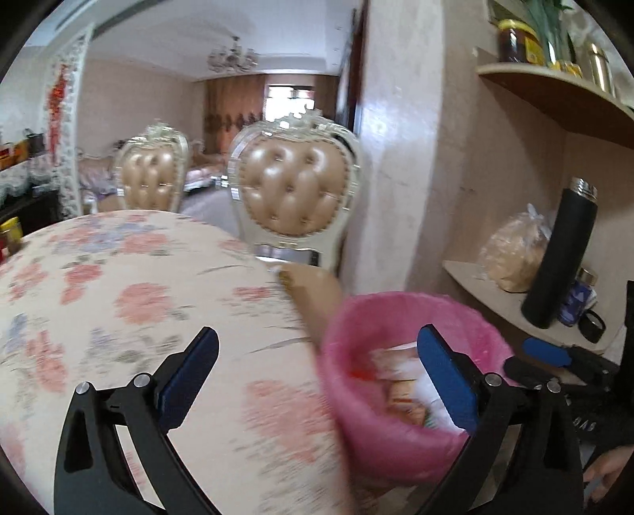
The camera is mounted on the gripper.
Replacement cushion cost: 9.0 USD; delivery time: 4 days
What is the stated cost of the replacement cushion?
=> 9.0 USD
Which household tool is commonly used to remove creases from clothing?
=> An iron
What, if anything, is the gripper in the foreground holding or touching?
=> It does not appear to be holding anything.
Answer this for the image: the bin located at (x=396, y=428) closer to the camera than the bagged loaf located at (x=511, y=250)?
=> yes
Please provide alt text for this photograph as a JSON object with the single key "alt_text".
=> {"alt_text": "Open gripper jaws in a dining room with a floral tablecloth, ornate chairs, a pink-lined bin and corner shelves"}
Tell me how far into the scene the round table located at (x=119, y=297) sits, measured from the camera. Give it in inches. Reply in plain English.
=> 10.6 inches or so.
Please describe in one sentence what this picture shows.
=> The picture shows a domestic dining area with a table under a floral cloth, ornate tufted chairs, a pink-lined waste bin and corner shelves holding various items, with black gripper jaws in the foreground.
